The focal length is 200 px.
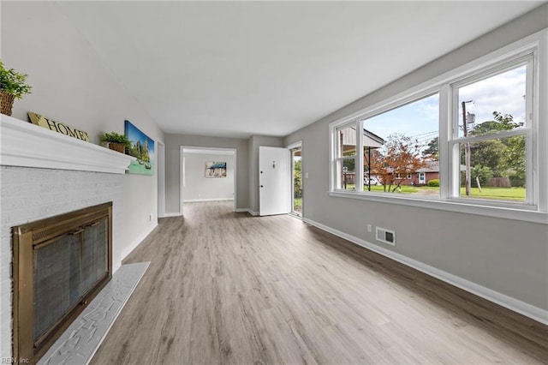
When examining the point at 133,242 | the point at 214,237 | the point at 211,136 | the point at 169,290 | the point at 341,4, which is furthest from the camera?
the point at 211,136

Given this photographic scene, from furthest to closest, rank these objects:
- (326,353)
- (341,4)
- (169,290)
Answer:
1. (169,290)
2. (341,4)
3. (326,353)

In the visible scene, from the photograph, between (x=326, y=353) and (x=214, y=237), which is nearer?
(x=326, y=353)

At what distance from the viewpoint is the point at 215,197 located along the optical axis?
933cm

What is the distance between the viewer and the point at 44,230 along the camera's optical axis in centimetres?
122

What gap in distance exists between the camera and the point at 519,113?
1.65m

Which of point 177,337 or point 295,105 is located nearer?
point 177,337

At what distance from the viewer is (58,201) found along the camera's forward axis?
4.46 feet

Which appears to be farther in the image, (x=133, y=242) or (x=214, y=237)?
(x=214, y=237)

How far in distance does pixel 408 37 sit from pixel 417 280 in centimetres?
231

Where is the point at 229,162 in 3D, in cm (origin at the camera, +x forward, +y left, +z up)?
(944, 207, 93)

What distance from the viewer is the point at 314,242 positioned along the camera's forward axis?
330 cm

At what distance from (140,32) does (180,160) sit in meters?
4.26

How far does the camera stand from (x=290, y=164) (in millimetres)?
5883

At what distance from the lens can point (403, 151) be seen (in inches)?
106

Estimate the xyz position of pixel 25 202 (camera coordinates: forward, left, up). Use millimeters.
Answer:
(1104, 1342, -109)

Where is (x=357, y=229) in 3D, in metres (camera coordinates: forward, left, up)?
(3.23, -1.32, -0.74)

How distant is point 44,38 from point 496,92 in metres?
3.52

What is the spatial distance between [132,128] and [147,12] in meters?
1.88

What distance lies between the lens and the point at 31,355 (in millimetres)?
1095

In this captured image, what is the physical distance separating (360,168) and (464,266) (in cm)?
176

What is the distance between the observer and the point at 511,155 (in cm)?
170

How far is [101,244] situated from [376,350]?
2.41 metres
